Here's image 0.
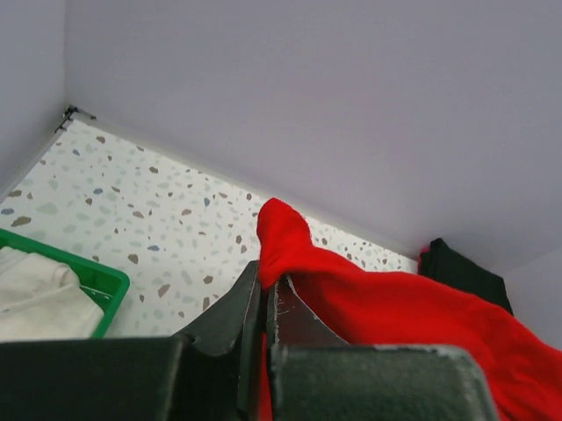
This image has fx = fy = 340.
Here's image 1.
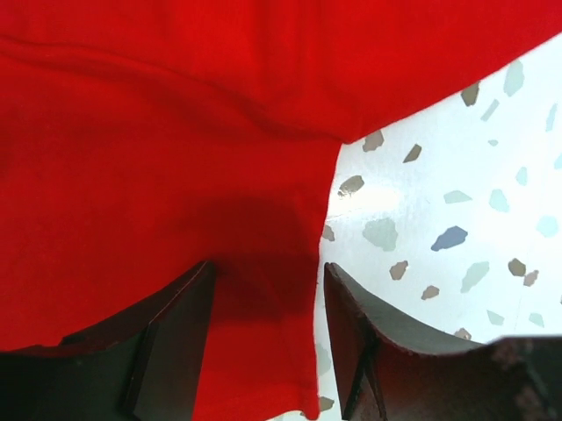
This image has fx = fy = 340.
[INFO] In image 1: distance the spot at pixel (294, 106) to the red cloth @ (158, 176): 2.4 inches
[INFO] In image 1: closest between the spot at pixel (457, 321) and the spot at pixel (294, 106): the spot at pixel (294, 106)
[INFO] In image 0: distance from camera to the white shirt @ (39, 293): 16.9 inches
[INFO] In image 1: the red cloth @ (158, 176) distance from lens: 5.3 inches
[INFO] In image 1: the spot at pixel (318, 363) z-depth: 6.9 inches
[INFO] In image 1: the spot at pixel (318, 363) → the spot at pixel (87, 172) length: 5.4 inches
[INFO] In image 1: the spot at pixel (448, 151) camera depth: 6.1 inches
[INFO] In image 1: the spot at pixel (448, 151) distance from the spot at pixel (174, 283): 5.1 inches
